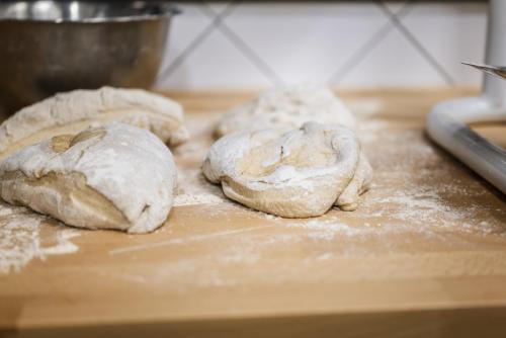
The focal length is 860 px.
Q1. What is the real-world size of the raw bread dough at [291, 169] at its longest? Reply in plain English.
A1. It's 18.0cm long.

